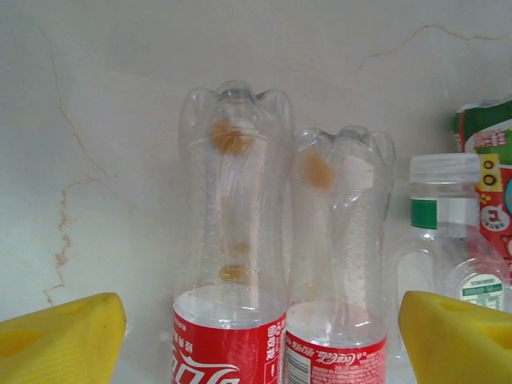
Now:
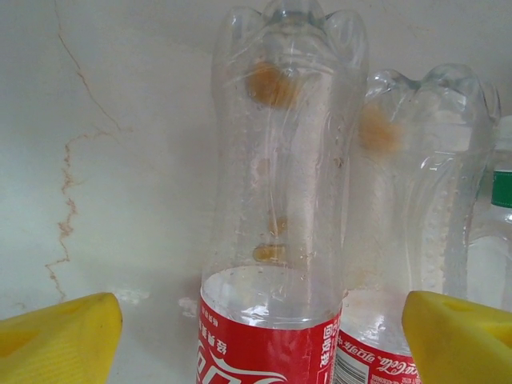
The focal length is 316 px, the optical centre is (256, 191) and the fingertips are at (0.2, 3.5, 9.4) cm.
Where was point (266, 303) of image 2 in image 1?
[221, 309]
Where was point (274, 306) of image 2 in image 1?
[227, 311]
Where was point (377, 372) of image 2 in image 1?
[316, 363]
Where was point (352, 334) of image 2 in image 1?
[297, 334]
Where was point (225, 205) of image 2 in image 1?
[190, 235]
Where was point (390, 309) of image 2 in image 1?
[326, 312]
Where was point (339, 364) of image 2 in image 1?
[290, 361]
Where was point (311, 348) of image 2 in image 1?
[258, 344]
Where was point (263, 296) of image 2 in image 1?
[220, 304]
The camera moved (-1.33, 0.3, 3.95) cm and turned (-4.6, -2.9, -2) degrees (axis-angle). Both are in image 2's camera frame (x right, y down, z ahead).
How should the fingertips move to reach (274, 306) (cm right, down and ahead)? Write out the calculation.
In image 1: (227, 311)
Lens distortion: small
With the camera's turn undone = (227, 311) rotated by (4.6, 2.9, 2) degrees = (240, 282)
Parallax in x = 240 - 274 = -34 px
Pixels from centre = 240 - 256 = -16 px
Depth = (focal length × move right - pixels from centre × move ahead) / parallax = (316 × (-1.33) - (-16) × 3.95) / (-34) = (-420.28 - (-63.2)) / (-34) = -357.08 / (-34) = 10.5 cm
Right of the camera = (x - centre x) × depth / focal length = (274 - 256) × 10.5 / 316 = 0.6 cm
Down from the camera = (y - centre y) × depth / focal length = (306 - 191) × 10.5 / 316 = 3.8 cm
Offset = (right, down, depth) - fingertips = (0.6, 3.8, 10.5) - (0.2, 3.5, 9.4) = (0.4, 0.3, 1.1) cm
Would closing now pinch that exact spot? maybe
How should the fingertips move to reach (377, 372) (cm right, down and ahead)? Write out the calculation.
In image 1: (316, 363)
Lens distortion: small
With the camera's turn undone = (316, 363) rotated by (4.6, 2.9, 2) degrees = (325, 335)
Parallax in x = 325 - 377 = -52 px
Pixels from centre = 325 - 256 = 69 px
Depth = (focal length × move right - pixels from centre × move ahead) / parallax = (316 × (-1.33) - 69 × 3.95) / (-52) = (-420.28 - 272.55) / (-52) = -692.83 / (-52) = 13.3 cm
Right of the camera = (x - centre x) × depth / focal length = (377 - 256) × 13.3 / 316 = 5.1 cm
Down from the camera = (y - centre y) × depth / focal length = (372 - 191) × 13.3 / 316 = 7.6 cm
Offset = (right, down, depth) - fingertips = (5.1, 7.6, 13.3) - (0.2, 3.5, 9.4) = (4.9, 4.1, 3.9) cm
Would closing now pinch that exact spot? no
